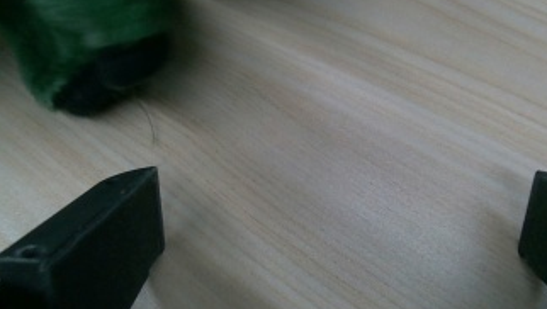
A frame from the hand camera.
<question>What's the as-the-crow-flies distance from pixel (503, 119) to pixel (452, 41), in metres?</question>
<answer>0.034 m</answer>
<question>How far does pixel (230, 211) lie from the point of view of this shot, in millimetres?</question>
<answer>104 mm</answer>
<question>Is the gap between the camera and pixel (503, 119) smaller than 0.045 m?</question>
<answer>no</answer>
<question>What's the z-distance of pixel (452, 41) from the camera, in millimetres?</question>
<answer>126 mm</answer>
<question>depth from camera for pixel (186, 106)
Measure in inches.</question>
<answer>4.8 in</answer>
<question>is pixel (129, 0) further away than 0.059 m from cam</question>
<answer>yes</answer>
